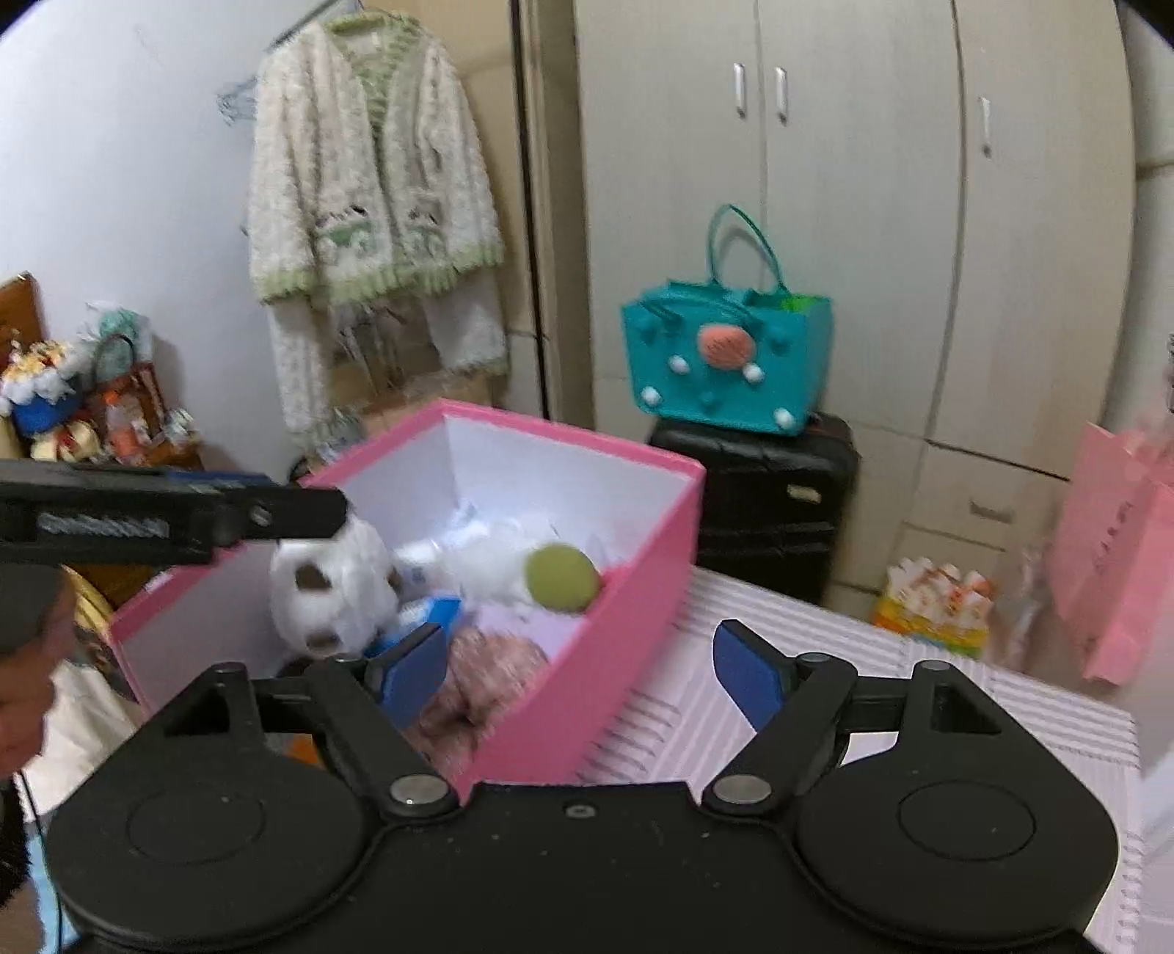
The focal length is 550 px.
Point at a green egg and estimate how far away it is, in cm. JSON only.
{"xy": [560, 574], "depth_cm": 31.7}
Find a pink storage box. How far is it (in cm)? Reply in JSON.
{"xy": [633, 498], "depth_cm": 34.0}
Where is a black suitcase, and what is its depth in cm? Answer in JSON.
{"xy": [776, 494], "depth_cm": 83.4}
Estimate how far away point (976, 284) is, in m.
0.674
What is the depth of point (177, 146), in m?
0.909
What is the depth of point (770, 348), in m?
0.753
